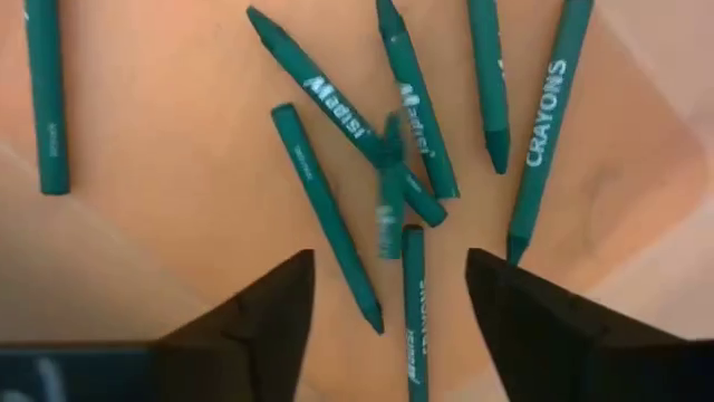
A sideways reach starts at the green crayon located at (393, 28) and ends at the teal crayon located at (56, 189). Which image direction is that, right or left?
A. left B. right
A.
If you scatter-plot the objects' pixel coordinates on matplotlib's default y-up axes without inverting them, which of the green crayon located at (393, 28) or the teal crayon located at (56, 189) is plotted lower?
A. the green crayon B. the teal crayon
A.
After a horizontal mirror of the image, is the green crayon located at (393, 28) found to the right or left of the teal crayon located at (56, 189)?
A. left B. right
A.
